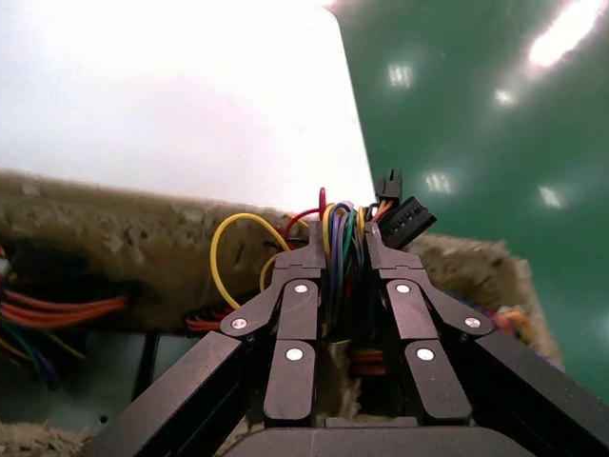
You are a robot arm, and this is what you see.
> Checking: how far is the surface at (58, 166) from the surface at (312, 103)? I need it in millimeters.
I'd say 364 mm.
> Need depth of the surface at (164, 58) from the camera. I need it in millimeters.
That's 616 mm.
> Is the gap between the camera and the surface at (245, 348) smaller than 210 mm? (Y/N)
Y
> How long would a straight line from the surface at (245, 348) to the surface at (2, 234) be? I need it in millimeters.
Roughly 142 mm.
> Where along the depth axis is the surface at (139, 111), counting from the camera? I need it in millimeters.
552 mm or so.
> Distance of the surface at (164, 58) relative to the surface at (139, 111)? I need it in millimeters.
Around 117 mm.
